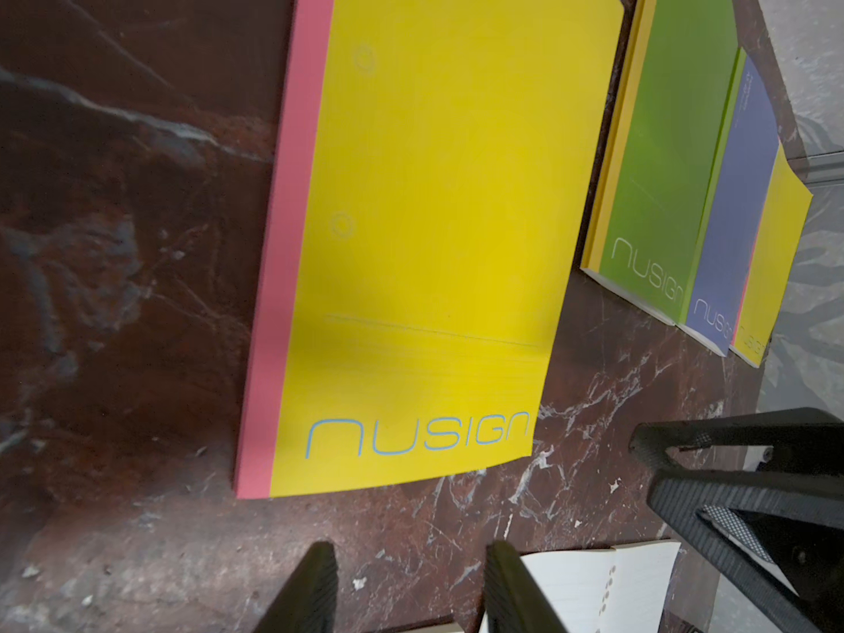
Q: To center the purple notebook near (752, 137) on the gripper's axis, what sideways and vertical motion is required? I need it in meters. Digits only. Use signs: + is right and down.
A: (0.301, -0.086)
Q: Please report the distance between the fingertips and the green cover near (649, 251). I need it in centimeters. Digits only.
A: 23.9
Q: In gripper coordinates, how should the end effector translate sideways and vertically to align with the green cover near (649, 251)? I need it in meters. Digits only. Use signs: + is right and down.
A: (0.152, -0.025)
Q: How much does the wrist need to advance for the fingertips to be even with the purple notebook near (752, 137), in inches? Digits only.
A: 12.5
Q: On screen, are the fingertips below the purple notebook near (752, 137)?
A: yes
